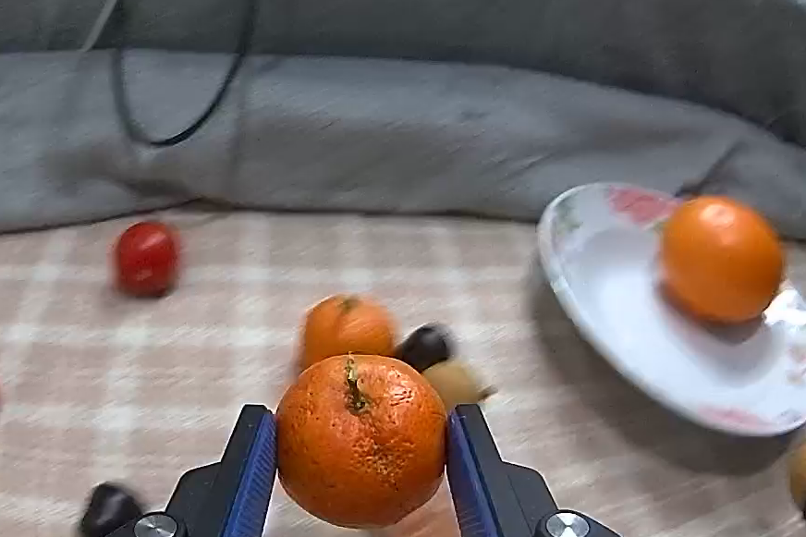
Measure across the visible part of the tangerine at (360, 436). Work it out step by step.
Real span: about 3.8 cm
Edges: (360, 355), (360, 527)
Apparent span = 527 - 355 = 172 px
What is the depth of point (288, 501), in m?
0.180
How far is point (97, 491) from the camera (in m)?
0.152
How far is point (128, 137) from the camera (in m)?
0.253
